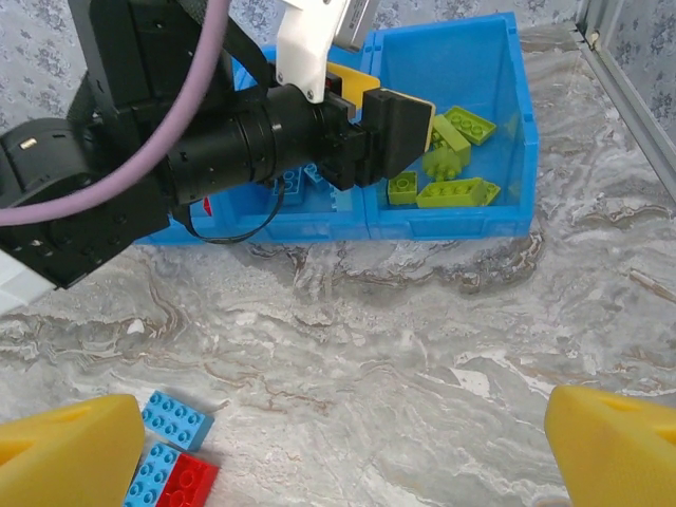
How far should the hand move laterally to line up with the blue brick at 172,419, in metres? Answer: left by 0.154
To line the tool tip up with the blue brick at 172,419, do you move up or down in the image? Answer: down
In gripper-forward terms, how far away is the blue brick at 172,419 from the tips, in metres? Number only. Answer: 0.207
